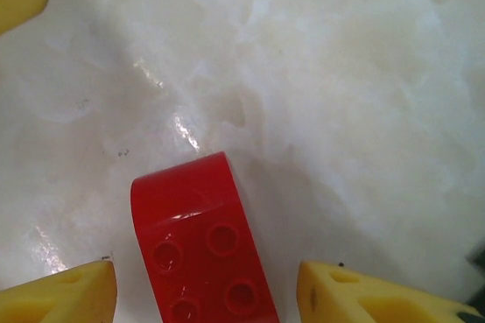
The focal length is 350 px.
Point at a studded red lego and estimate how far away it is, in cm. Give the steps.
Pixel: (193, 235)
Opposite edges: (150, 278), (254, 245)
Span in pixels = sqrt((254 - 150)^2 + (278 - 245)^2) = 109 px
Physical span: about 3.1 cm
Distance from the camera = focal length * physical span / span in pixels = 350 * 3.1 / 109 = 10.0 cm
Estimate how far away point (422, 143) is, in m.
0.114
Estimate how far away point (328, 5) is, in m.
0.118
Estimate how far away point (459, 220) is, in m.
0.112
